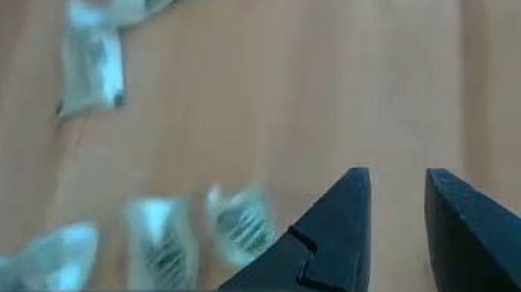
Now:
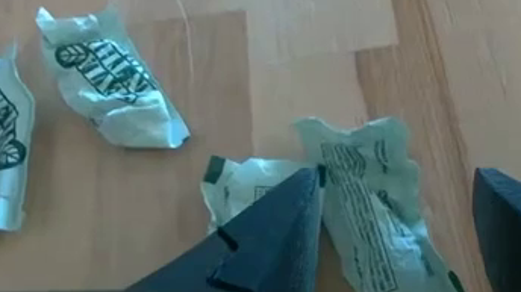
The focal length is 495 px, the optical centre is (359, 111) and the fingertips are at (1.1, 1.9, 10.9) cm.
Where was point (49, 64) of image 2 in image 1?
[211, 229]
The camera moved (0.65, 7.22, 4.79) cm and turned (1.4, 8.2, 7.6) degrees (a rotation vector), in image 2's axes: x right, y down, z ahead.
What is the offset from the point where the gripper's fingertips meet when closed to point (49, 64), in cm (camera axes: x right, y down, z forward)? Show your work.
In image 1: (211, 229)
Lens distortion: small
Without the rotation = (211, 229) rotated by (-1.4, -8.2, -7.6) degrees = (148, 273)
Shift in y = 273 − 64 = 209 px
Pixels from centre = 273 − 111 = 162 px
Depth = (focal length × move down − pixels from centre × move ahead) ÷ shift = (495 × 7.22 − 162 × 4.79) ÷ 209 = (3573.9 − 775.98) ÷ 209 = 2797.92 ÷ 209 = 13.4 cm
Right of the camera = (x − centre x) × depth ÷ focal length = (49 − 359) × 13.4 ÷ 495 = -8.4 cm
Down from the camera = (y − centre y) × depth ÷ focal length = (64 − 111) × 13.4 ÷ 495 = -1.3 cm
From the fingertips = (right, down, depth) − fingertips = (-8.4, -1.3, 13.4) − (1.1, 1.9, 10.9) = (-9.5, -3.2, 2.5) cm
Between the fingers? no
